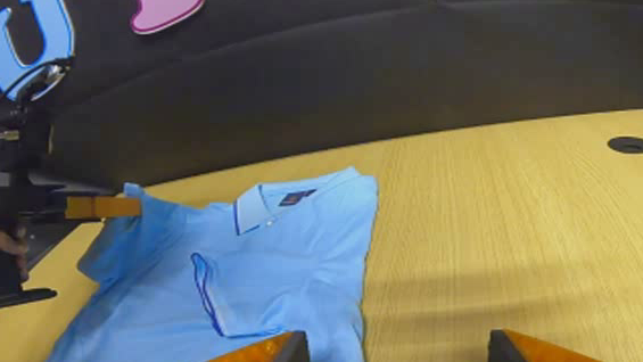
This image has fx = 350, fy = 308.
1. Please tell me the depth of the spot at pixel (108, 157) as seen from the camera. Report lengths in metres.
0.691
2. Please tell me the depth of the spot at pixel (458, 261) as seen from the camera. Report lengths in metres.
0.238
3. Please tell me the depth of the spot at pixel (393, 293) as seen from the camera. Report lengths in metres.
0.231
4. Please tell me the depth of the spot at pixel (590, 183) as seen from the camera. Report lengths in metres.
0.257
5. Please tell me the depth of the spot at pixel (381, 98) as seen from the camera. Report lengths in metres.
0.496
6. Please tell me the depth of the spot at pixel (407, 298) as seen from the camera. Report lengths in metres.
0.221
